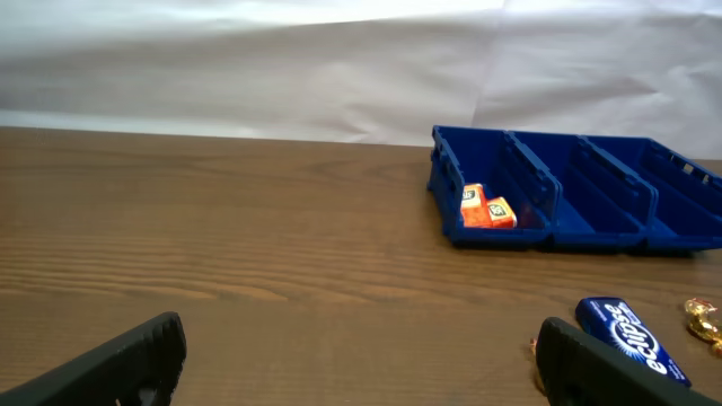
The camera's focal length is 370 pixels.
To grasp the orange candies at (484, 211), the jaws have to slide right.
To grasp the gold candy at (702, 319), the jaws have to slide right.
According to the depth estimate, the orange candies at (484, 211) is fifteen inches from the camera.
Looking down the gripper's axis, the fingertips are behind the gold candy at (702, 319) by seven inches.
